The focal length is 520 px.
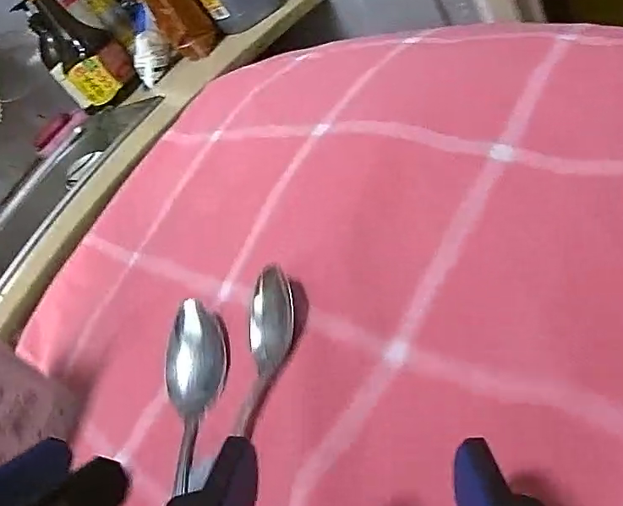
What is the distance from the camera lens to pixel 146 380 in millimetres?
253

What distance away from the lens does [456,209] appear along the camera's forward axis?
21.1cm

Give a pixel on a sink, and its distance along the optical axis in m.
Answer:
(68, 171), 0.759 m

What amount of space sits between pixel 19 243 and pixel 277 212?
71.4 centimetres

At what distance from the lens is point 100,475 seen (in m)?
0.149

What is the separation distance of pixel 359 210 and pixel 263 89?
176 millimetres

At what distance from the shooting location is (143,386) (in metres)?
0.252

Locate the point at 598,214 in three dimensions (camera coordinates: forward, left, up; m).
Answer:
(0.173, -0.106, 0.017)

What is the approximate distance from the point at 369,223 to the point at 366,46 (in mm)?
170

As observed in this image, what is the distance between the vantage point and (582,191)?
0.183 metres

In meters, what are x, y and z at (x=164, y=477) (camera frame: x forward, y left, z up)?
(0.206, 0.066, -0.096)

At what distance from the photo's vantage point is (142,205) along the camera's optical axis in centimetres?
36.5

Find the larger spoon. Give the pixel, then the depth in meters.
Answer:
[197, 356], 0.231 meters

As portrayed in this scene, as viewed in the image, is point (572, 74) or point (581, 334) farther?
point (572, 74)

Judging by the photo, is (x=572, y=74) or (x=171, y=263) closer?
(x=572, y=74)

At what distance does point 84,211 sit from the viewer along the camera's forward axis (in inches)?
19.41

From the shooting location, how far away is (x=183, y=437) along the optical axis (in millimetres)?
215

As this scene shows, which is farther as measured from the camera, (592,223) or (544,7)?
(544,7)

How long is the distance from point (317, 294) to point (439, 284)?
5.4cm
